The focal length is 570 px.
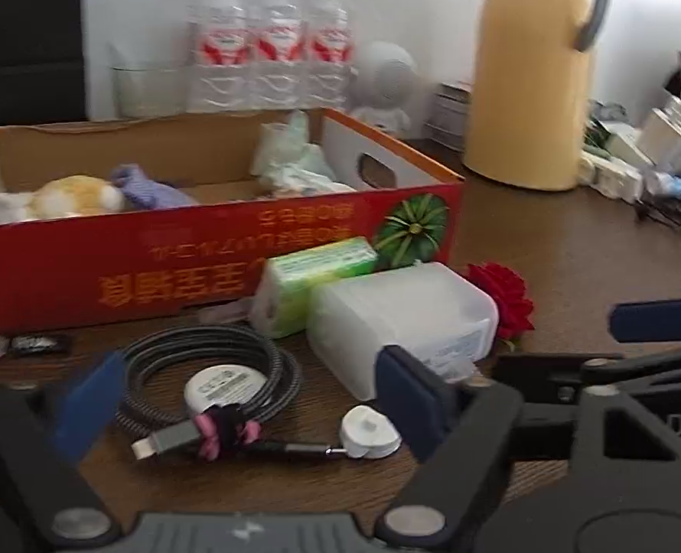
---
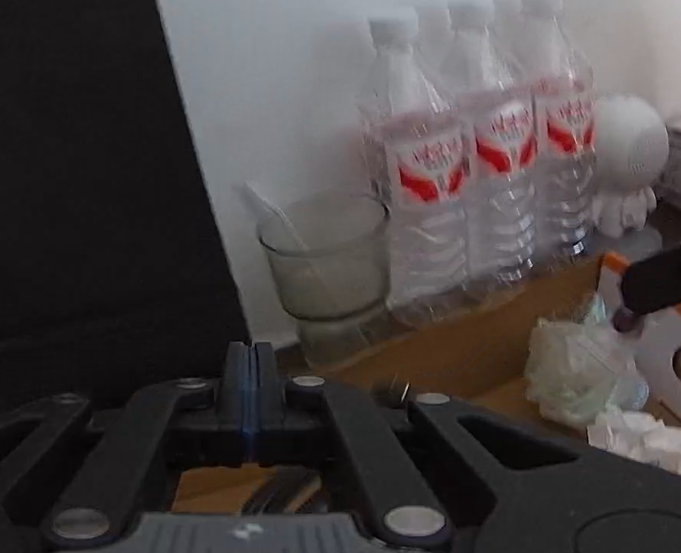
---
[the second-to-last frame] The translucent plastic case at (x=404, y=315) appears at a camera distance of 11 in.
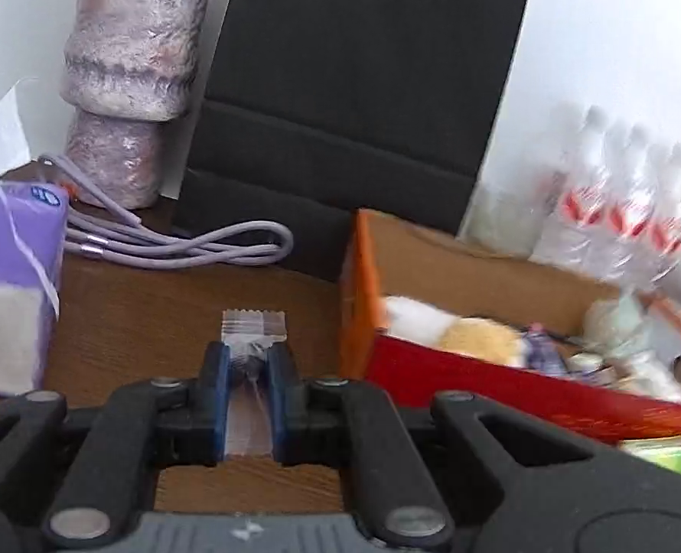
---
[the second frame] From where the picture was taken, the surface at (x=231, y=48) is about 13 in away.
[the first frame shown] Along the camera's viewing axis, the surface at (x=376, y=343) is 11 in out.
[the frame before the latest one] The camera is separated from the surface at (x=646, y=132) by 16 in.
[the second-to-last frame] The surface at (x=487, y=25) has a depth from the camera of 14 in.
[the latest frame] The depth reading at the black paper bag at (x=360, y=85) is 18 in.
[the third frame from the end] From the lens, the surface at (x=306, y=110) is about 21 in away.
